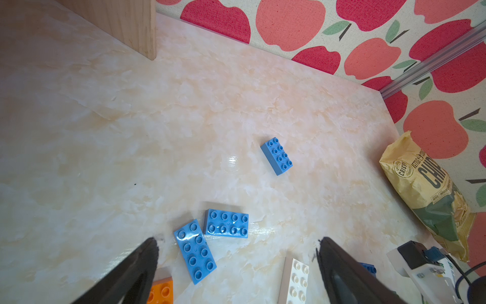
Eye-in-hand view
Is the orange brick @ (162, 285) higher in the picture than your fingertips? no
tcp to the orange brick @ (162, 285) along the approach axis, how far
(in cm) 4.5
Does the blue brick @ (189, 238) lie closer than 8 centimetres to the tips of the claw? no
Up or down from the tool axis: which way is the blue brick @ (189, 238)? down
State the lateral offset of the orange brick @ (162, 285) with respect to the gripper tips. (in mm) left 88
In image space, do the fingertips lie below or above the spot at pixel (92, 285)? above
